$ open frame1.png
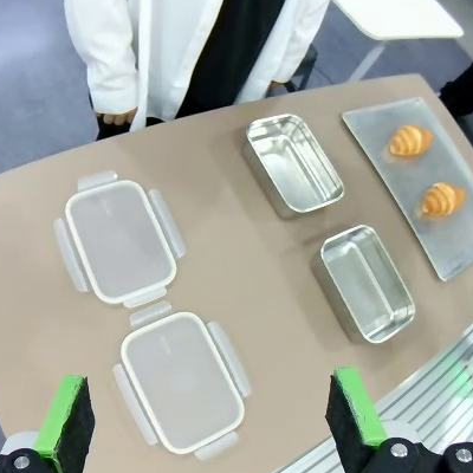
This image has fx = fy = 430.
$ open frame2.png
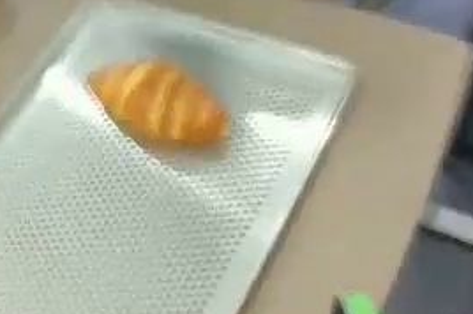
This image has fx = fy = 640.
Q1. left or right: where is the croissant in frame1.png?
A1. right

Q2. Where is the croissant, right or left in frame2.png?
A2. left

